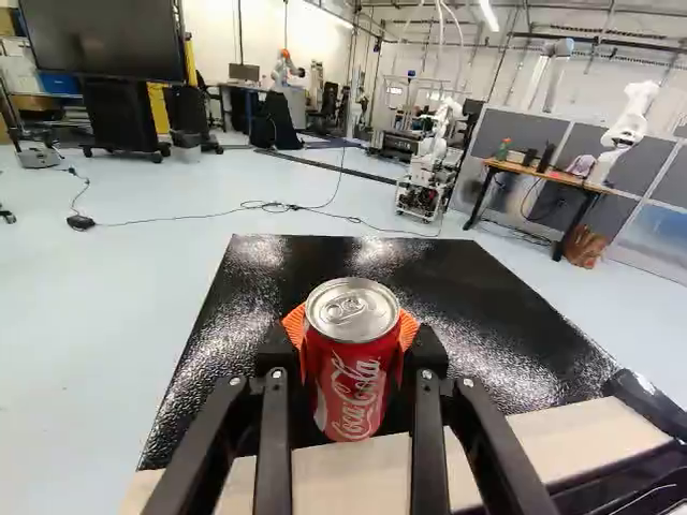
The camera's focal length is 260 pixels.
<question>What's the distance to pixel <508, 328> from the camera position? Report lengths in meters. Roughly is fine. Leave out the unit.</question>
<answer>0.3</answer>
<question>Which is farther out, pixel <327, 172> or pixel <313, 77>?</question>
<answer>pixel <313, 77></answer>
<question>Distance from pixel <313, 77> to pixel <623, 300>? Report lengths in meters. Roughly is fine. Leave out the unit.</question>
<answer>8.0</answer>
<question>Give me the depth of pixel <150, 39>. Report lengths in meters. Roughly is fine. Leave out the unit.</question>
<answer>2.5</answer>
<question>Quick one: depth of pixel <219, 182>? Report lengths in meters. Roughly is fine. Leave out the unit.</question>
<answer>3.0</answer>
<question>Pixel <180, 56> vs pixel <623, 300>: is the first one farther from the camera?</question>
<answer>Yes</answer>
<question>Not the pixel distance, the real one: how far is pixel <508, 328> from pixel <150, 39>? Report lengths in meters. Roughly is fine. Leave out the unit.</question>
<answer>3.9</answer>
